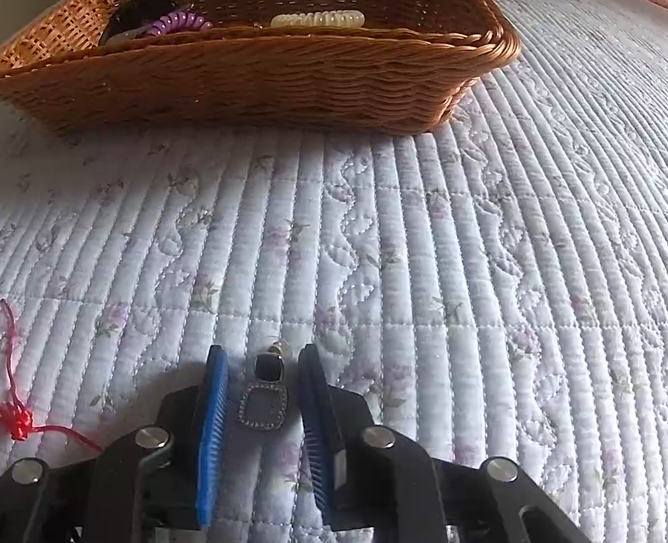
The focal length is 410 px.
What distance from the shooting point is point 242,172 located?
17.6cm

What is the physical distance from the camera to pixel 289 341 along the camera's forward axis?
129mm

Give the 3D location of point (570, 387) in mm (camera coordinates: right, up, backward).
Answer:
(83, -39, -120)

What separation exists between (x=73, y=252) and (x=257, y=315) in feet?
0.289

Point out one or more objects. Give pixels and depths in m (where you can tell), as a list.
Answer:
- quilted bedspread [531, 263]: 0.150 m
- wicker basket [240, 77]: 0.156 m
- cream bracelet [317, 19]
- purple spiral band [183, 24]
- small dark pendant [264, 402]: 0.116 m

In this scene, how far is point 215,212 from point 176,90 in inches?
2.48

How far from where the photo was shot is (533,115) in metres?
0.214

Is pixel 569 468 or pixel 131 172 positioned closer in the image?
pixel 569 468

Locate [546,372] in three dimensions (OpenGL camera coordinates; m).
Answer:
(0.073, -0.034, -0.123)

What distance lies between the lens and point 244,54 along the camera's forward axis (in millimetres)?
134

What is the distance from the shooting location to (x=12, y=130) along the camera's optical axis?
213 mm

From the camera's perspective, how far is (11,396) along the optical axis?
11.0 cm

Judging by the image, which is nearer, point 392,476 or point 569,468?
point 392,476

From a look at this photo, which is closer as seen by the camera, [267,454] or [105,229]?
[267,454]

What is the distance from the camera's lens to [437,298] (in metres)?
0.140

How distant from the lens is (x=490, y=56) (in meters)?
0.128

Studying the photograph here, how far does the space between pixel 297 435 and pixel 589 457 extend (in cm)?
9.7

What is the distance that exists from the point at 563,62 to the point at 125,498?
380 mm
